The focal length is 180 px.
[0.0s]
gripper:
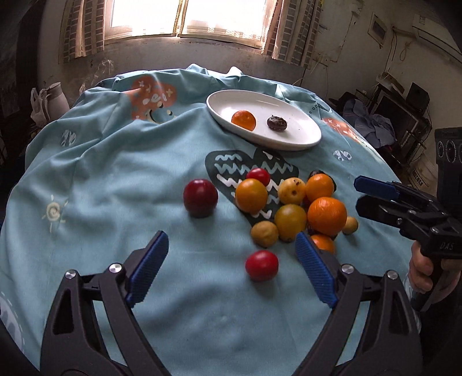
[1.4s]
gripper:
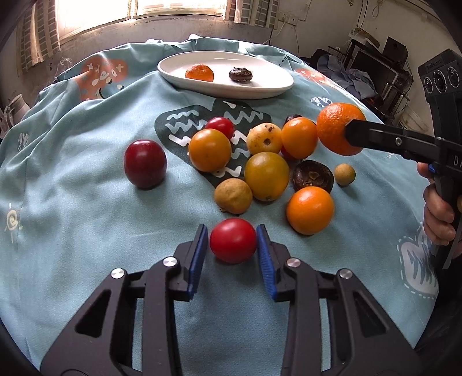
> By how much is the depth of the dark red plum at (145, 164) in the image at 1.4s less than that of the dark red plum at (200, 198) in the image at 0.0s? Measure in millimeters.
51 mm
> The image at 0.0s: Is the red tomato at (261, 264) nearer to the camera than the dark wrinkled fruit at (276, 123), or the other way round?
The red tomato
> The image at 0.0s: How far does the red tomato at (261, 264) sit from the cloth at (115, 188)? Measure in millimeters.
183 mm
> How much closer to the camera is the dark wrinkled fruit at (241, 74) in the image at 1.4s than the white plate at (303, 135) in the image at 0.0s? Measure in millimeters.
92 mm
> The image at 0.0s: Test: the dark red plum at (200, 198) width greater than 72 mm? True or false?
False
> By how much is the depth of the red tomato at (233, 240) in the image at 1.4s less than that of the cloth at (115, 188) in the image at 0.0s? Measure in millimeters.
79 mm
